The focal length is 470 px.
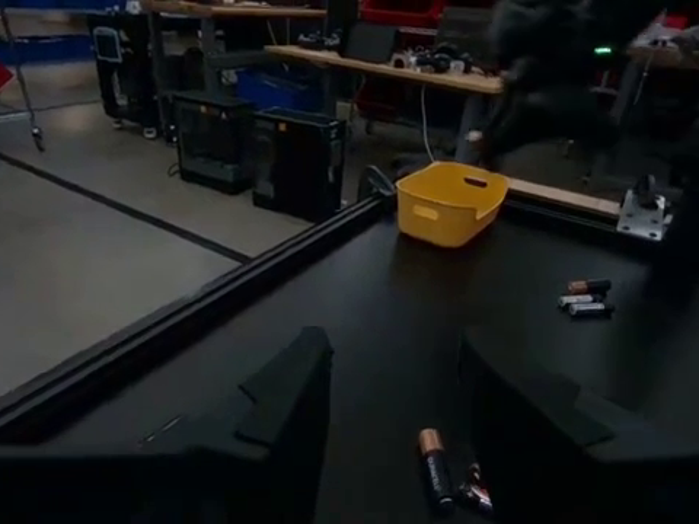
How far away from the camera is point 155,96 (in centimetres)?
368.2

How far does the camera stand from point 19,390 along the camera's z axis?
304mm

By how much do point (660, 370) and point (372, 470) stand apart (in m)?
0.266

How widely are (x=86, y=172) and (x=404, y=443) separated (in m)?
3.240

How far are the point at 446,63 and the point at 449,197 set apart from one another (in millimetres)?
2306

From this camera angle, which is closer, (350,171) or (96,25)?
(350,171)

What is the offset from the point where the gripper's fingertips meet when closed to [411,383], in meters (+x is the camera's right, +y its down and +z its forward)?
(0.038, 0.072, 0.248)

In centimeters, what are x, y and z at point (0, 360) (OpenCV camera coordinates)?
(-111.0, 31.3, 146.8)

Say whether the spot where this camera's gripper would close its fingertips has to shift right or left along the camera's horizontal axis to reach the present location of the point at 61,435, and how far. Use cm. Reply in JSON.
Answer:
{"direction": "left", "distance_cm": 19.1}

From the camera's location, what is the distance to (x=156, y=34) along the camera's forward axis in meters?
3.368

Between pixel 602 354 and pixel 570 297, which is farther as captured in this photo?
pixel 570 297

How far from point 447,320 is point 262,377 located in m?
0.369

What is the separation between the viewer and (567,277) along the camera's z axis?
0.516 meters

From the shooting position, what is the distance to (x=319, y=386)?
3.44 inches

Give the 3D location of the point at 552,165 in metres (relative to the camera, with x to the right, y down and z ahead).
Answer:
(1.441, -0.687, 3.362)

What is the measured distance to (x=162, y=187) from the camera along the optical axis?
283.9cm

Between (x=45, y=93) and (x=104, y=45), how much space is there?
54.38 inches

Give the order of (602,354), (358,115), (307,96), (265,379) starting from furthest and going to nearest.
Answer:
1. (358,115)
2. (307,96)
3. (602,354)
4. (265,379)

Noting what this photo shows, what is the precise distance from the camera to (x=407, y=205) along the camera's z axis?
1.808 ft

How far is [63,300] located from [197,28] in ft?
8.614

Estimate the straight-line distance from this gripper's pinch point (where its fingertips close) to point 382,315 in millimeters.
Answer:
327

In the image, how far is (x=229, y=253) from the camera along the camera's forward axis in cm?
218.1

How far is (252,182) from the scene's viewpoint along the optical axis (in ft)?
9.795

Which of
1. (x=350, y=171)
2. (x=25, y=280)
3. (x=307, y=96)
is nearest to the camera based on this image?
(x=25, y=280)

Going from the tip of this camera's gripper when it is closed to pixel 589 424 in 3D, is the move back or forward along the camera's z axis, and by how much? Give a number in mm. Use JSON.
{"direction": "back", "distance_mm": 48}

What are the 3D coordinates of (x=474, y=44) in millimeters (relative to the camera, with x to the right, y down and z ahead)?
(770, -1349, 2931)

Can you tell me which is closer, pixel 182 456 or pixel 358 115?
pixel 182 456
